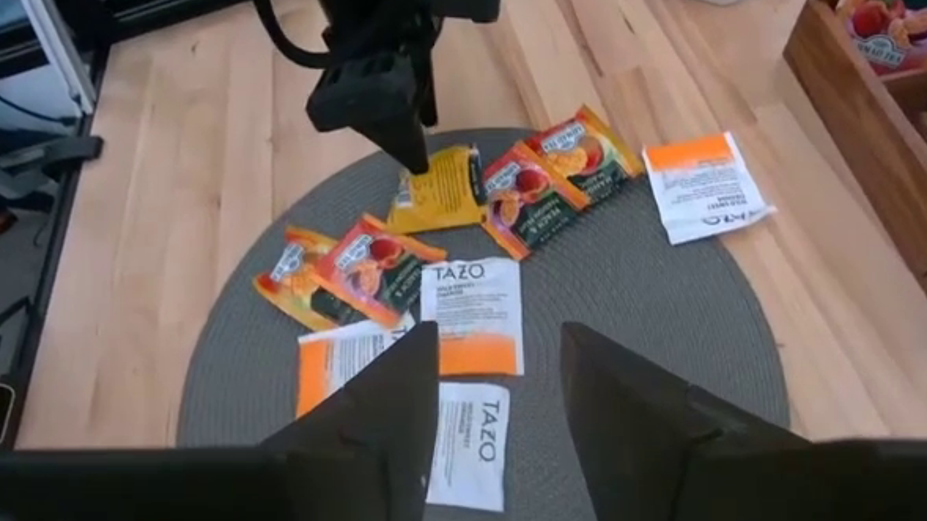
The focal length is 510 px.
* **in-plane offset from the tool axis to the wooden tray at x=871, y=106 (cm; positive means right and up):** [23.6, 3.4]
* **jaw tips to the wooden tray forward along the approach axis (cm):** 21.7
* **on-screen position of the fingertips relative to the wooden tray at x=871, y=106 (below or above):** below
